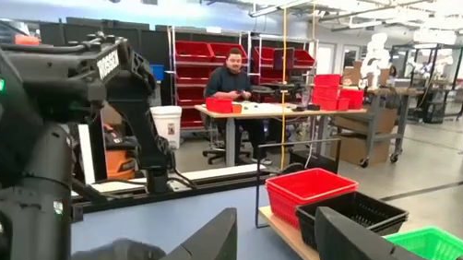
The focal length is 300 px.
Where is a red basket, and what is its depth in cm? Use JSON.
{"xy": [302, 184], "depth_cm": 61.1}
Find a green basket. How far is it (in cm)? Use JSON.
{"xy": [433, 243], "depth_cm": 42.9}
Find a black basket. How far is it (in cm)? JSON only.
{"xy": [371, 212], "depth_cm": 51.8}
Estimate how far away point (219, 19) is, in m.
4.694
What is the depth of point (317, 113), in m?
2.857
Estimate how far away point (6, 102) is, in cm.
16.1
